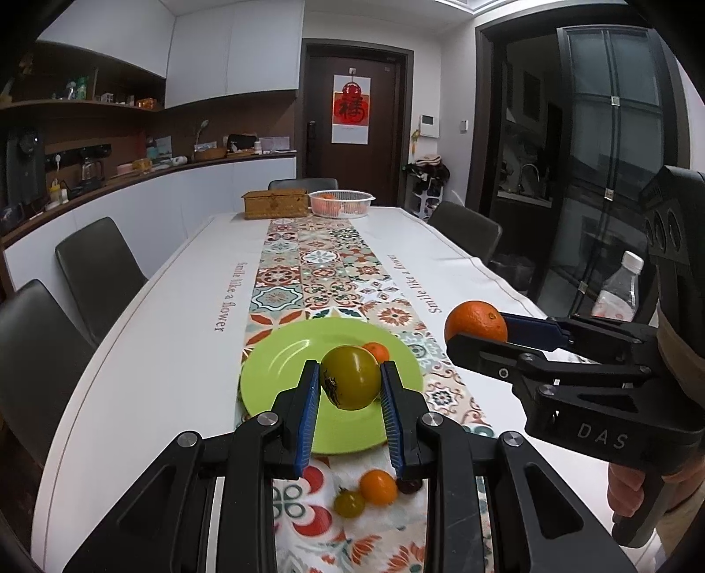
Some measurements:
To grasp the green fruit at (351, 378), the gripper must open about 1.0 inches.
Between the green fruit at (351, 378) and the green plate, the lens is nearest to the green fruit.
